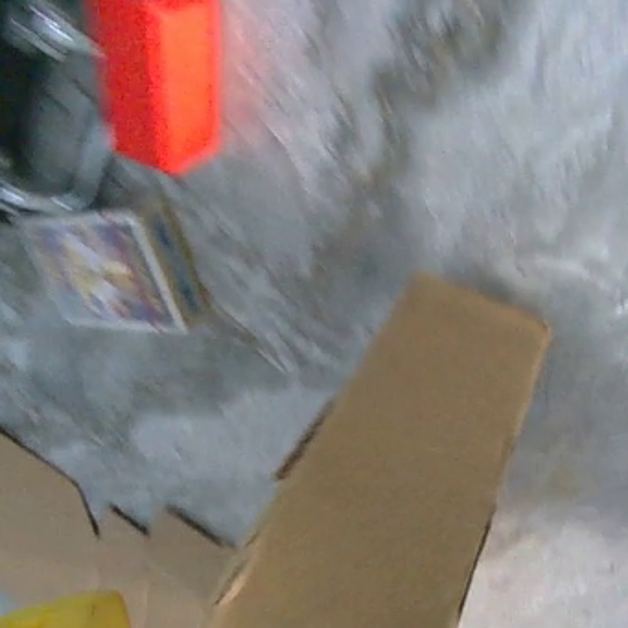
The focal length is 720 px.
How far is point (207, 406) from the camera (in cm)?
39.3
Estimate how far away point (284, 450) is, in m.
0.383
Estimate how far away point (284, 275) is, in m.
0.310
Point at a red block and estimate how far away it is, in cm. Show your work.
Pixel: (151, 19)
Opposite edges: (102, 73), (218, 73)
Apparent size = 218 - 102 = 116 px
Real size ≈ 4.0 cm
Depth = focal length × real size / apparent size = 720 × 4.0 / 116 = 24.8 cm
